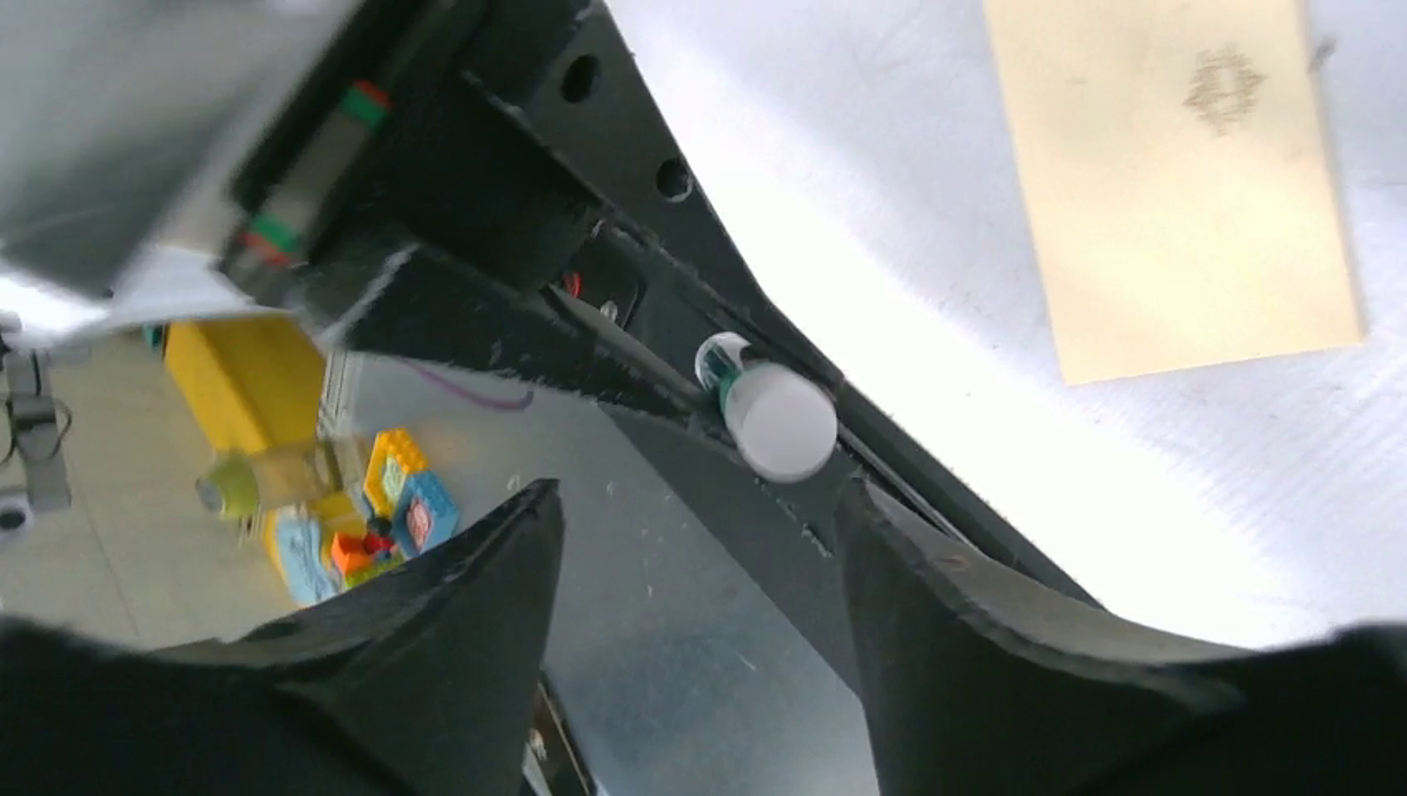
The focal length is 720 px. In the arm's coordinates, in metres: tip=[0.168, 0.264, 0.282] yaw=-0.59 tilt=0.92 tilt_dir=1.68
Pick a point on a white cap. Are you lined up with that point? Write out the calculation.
White cap: at (778, 413)
Where the gripper would land, going straight down: (1057, 347)
Gap right in the image ≈ 0.014 m (measured parallel to the ground, though from here the point appears left of the landing spot)
Gap up in the image ≈ 0.017 m (measured parallel to the ground, though from here the point appears below the landing spot)
Image right, in the arm's axes = (cos(yaw), sin(yaw)) = (cos(-0.59), sin(-0.59)) = (0.831, -0.556)
Image up, in the arm's axes = (-sin(yaw), cos(yaw)) = (0.556, 0.831)
Move = gap right × image right + gap up × image up = 0.014 × (0.831, -0.556) + 0.017 × (0.556, 0.831) = (0.021, 0.006) m
New position = tip + move = (0.168, 0.264) + (0.021, 0.006) = (0.189, 0.270) m
Distance to move = √(0.021² + 0.006²) = 0.022 m
Lined up (within 0.02 m)? 0.022 ≥ 0.02, so no
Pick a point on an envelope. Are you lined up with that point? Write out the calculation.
Envelope: at (1160, 95)
Where the gripper would land, going straight down: (1057, 347)
Gap right in the image ≈ 0.032 m
Gap up in the image ≈ 0.110 m
Image right, in the arm's axes = (cos(yaw), sin(yaw)) = (cos(-0.59), sin(-0.59)) = (0.831, -0.556)
Image up, in the arm's axes = (-sin(yaw), cos(yaw)) = (0.556, 0.831)
Move = gap right × image right + gap up × image up = 0.032 × (0.831, -0.556) + 0.110 × (0.556, 0.831) = (0.088, 0.074) m
New position = tip + move = (0.168, 0.264) + (0.088, 0.074) = (0.256, 0.338) m
Distance to move = √(0.088² + 0.074²) = 0.115 m
Lined up (within 0.02 m)? 0.115 ≥ 0.02, so no
